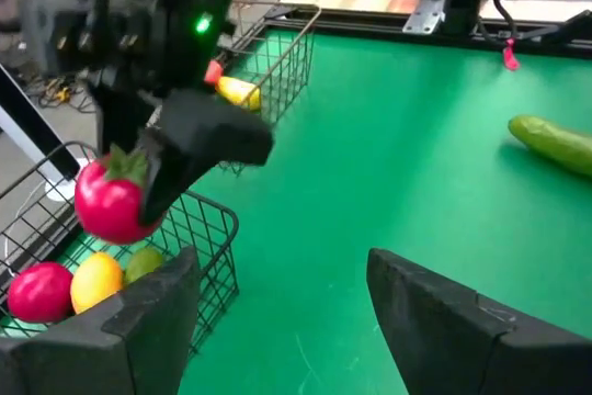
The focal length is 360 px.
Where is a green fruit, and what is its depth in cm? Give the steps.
Position in the image: (570, 147)
Edges: (551, 159), (562, 127)
Span in the image = sqrt((562 - 551)^2 + (159 - 127)^2) = 34 px
Physical span ≈ 3.7 cm
Depth = focal length * physical span / span in the image = 360 * 3.7 / 34 = 39.2 cm
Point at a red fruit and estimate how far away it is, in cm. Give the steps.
Position in the image: (38, 302)
Edges: (40, 263), (40, 323)
Span in the image = 323 - 263 = 60 px
Physical span ≈ 6.6 cm
Depth = focal length * physical span / span in the image = 360 * 6.6 / 60 = 39.6 cm
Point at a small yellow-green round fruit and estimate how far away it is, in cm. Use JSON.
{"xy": [98, 280], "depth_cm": 38.5}
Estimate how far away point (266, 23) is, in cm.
75.4
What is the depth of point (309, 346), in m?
0.348
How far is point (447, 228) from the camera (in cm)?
39.9
